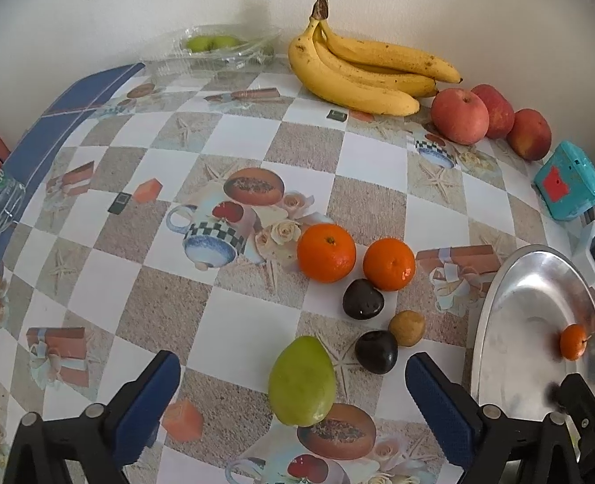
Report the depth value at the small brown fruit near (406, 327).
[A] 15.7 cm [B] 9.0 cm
A
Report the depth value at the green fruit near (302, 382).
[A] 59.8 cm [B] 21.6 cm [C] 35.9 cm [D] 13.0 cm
D
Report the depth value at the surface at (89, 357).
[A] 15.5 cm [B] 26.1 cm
A
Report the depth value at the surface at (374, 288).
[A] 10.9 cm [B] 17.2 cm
B
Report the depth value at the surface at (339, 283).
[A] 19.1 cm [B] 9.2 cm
A
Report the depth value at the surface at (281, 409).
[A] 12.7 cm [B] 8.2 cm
A
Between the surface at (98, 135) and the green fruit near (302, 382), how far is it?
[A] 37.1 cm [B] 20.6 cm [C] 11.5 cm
A
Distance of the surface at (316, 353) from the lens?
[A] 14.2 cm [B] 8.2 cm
A
